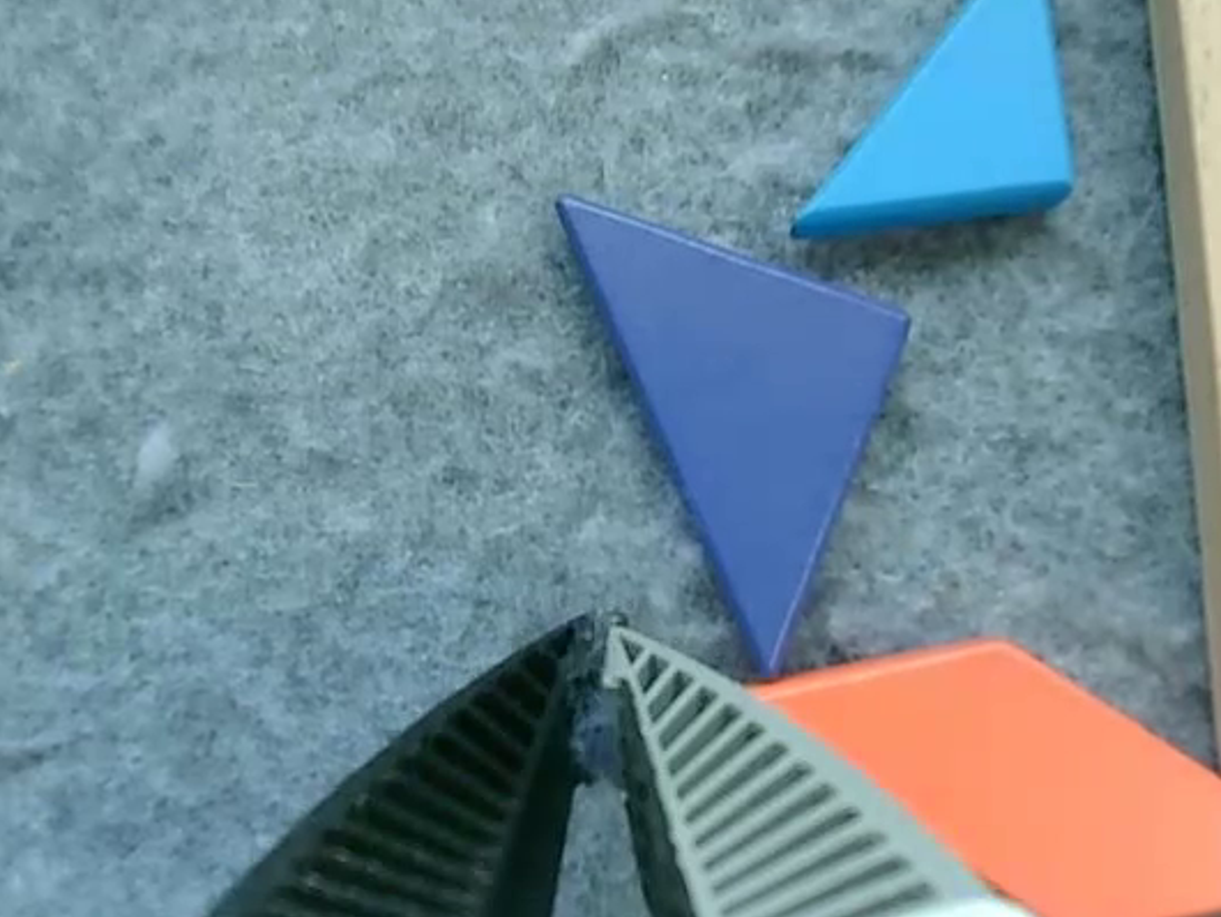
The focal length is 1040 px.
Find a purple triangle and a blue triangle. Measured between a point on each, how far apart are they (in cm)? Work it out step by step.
Purple triangle: pixel (740, 390), depth ≈ 12.6 cm
Blue triangle: pixel (959, 127), depth ≈ 12.7 cm
Difference in the image plane ≈ 4.2 cm
Depth difference = 12.7 - 12.6 = 0.1 cm
Straight-line distance = √(difference in the image plane² + depth difference²) = √(4.2² + 0.1²) = 4.2 cm
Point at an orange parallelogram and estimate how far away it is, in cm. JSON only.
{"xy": [1051, 782], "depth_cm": 11.9}
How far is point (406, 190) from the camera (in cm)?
14.2
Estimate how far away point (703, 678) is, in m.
0.11
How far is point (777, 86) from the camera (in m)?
0.14
